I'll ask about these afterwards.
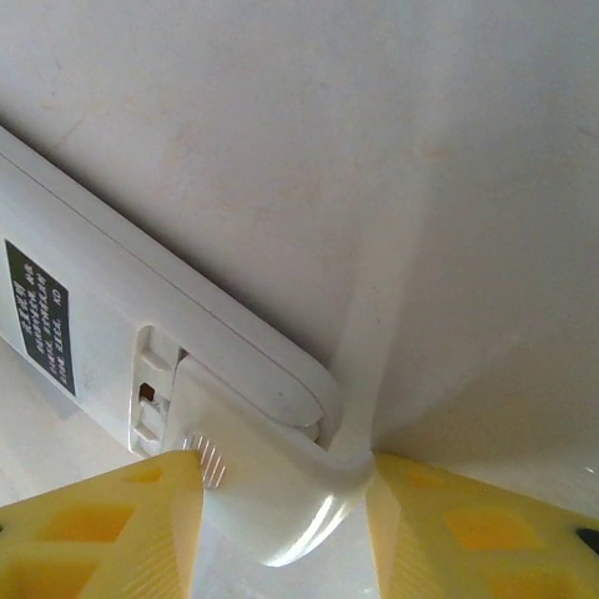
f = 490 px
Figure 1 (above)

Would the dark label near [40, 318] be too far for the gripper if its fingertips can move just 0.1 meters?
No.
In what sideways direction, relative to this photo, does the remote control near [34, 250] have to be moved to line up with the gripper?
Right.
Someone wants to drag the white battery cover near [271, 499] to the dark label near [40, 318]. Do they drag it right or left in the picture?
Left.
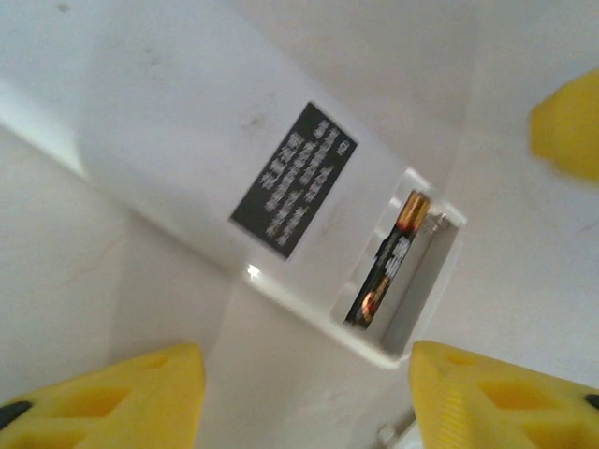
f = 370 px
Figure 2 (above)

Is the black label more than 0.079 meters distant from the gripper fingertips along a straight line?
No.
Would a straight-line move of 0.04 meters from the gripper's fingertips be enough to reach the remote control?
No.
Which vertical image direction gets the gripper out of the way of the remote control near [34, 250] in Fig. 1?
Down.
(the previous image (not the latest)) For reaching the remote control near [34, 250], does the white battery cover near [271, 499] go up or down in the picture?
Up.
